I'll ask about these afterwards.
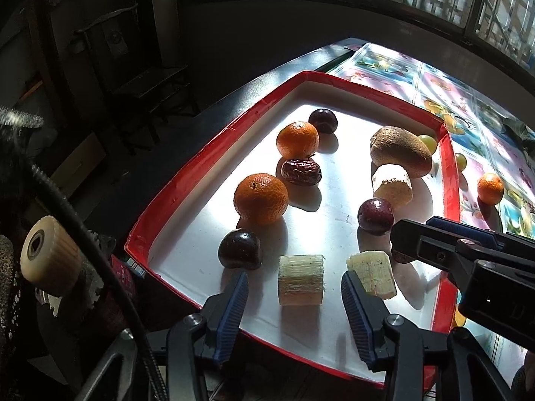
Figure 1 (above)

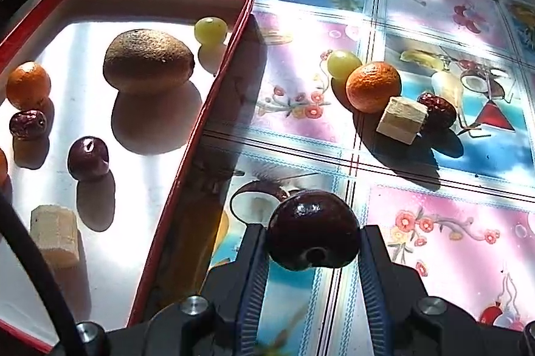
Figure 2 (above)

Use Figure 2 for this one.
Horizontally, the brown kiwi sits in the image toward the left.
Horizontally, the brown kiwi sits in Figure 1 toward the right.
